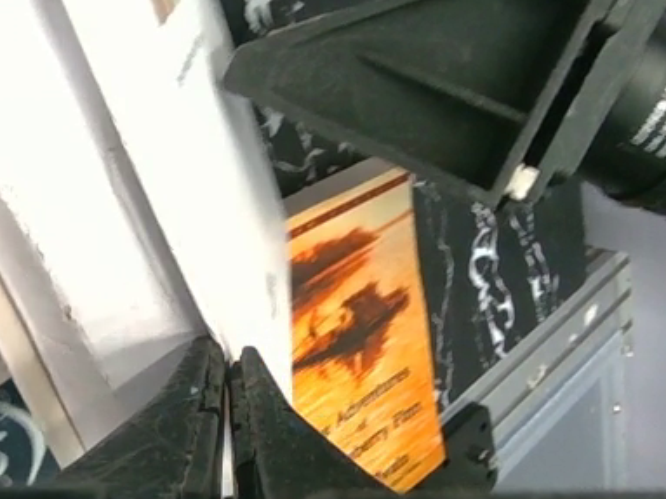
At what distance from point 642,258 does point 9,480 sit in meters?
0.50

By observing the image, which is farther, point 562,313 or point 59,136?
point 562,313

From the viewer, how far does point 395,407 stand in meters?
0.39

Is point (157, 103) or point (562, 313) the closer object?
point (157, 103)

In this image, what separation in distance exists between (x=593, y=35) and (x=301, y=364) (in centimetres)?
18.5

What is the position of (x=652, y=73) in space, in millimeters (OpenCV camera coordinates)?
(90, -50, 227)

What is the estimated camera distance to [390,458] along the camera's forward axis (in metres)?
0.39

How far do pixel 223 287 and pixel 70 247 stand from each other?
0.03 metres

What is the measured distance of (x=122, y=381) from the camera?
13.2cm

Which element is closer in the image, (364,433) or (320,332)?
(320,332)

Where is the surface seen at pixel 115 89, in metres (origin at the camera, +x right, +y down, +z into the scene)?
(-0.035, -0.026, 0.119)

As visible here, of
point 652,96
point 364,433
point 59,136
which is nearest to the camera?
point 59,136

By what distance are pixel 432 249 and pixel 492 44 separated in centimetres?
22.2

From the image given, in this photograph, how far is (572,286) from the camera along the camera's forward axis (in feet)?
1.83

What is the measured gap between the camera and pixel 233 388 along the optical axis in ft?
0.42

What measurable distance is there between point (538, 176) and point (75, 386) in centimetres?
14.6

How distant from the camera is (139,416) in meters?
0.10

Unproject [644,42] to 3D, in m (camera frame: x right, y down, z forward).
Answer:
(0.083, -0.056, 0.215)

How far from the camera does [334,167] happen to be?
14.03 inches

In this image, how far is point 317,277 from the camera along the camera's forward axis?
332 mm

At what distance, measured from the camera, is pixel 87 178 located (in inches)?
4.76

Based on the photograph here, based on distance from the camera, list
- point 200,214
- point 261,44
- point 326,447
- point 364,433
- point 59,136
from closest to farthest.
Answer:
1. point 326,447
2. point 59,136
3. point 200,214
4. point 261,44
5. point 364,433

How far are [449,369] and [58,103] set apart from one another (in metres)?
0.37
